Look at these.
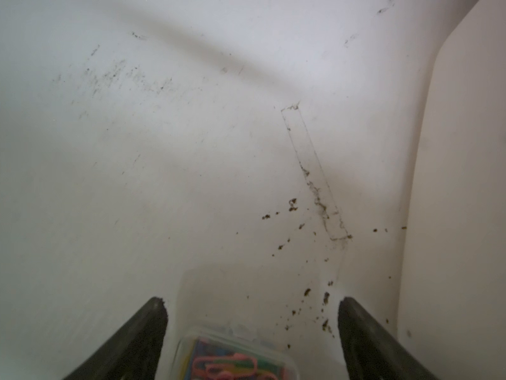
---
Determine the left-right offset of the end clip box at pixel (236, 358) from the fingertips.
0.8 centimeters left

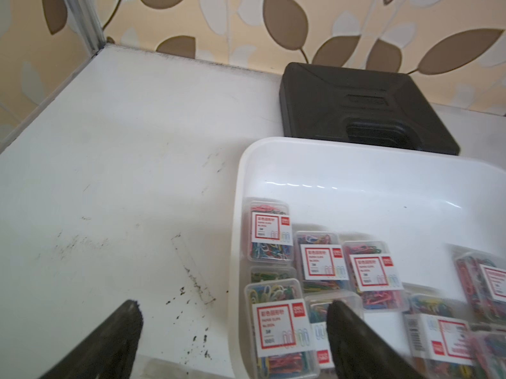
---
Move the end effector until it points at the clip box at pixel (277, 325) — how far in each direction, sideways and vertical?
3.5 centimeters right, then 8.4 centimeters down

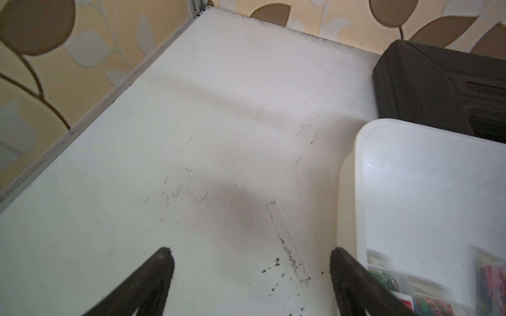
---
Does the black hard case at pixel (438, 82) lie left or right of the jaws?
right

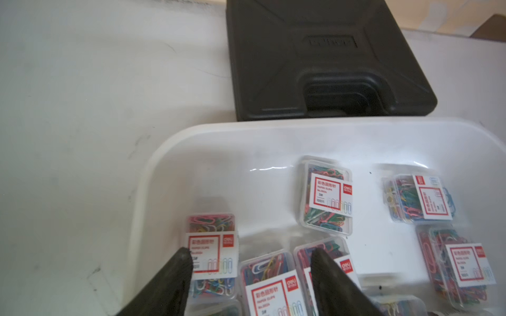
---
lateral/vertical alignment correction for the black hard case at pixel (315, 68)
6.8 centimeters right, then 8.2 centimeters up

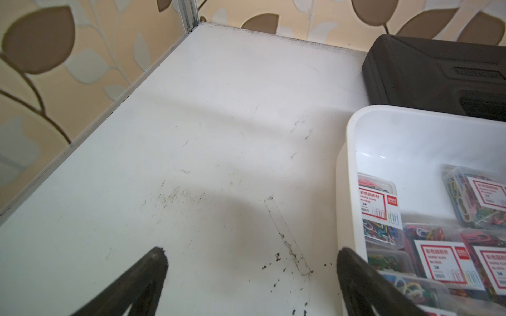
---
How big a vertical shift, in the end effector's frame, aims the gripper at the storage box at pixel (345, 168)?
0.1 centimeters up

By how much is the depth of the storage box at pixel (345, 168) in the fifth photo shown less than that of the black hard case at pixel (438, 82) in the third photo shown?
7.8 centimeters

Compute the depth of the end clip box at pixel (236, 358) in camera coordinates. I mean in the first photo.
10.3 centimeters

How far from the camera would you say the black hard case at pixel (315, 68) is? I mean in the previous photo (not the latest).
19.1 centimeters

